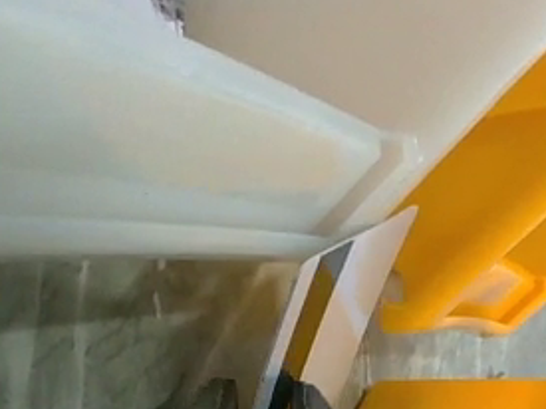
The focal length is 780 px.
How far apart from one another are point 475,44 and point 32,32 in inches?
3.54

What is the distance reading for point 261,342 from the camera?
181mm

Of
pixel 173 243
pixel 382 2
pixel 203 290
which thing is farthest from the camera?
pixel 203 290

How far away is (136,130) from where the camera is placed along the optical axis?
78mm

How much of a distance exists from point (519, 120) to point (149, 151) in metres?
0.119

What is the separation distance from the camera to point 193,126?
0.281 feet

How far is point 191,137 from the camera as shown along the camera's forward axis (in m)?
0.087

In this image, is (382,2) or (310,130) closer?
(310,130)

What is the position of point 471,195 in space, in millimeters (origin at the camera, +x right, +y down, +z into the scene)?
(46, -2, 182)

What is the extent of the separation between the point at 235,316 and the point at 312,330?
0.036m

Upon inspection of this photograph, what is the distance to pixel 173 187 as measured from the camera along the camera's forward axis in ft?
0.297

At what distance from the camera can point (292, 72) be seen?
146 millimetres

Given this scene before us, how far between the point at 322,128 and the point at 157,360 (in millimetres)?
59

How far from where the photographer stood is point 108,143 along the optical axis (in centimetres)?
7.6

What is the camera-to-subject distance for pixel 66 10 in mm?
63

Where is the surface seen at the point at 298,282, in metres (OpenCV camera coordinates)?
(0.004, 0.013, 0.132)

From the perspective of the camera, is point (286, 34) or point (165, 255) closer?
point (165, 255)

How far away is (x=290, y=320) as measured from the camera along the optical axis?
135mm

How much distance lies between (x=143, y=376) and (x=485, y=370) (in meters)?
0.286

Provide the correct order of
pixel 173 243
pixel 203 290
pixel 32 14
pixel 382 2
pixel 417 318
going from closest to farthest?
pixel 32 14
pixel 173 243
pixel 382 2
pixel 203 290
pixel 417 318

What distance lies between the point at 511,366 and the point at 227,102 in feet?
1.320

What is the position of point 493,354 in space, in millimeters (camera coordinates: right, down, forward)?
(118, 80, 411)
